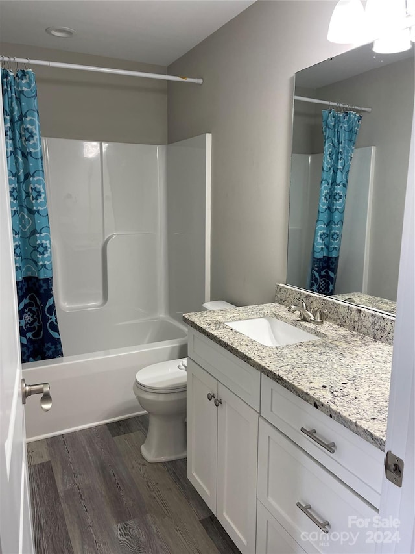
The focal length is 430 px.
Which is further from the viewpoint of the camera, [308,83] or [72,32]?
[72,32]

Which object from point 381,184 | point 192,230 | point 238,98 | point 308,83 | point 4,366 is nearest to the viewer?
point 4,366

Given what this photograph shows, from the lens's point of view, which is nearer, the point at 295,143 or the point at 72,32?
the point at 295,143

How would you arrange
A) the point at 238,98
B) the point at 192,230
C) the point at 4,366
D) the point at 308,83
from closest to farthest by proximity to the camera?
the point at 4,366 → the point at 308,83 → the point at 238,98 → the point at 192,230

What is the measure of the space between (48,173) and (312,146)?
6.78ft

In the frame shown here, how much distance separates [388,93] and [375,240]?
0.57m

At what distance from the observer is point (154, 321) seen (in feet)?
12.3

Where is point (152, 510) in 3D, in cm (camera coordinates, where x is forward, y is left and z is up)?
(196, 25, -106)

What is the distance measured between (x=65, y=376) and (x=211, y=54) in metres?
2.25

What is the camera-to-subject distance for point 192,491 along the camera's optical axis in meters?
2.08

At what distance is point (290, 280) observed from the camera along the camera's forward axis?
229cm

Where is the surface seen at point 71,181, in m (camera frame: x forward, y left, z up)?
(3.32, 1.05, 0.74)

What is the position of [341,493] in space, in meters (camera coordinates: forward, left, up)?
(1.12, -0.35, -0.56)

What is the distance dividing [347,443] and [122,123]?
311cm

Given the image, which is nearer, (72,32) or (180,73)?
(72,32)

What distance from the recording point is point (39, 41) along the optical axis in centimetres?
297

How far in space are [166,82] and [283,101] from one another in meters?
1.66

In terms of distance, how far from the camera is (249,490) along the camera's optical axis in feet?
5.04

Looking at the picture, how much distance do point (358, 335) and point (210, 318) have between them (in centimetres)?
65

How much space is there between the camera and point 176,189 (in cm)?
345

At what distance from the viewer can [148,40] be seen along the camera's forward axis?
2928mm

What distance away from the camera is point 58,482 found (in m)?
2.13

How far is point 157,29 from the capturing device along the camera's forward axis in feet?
8.95
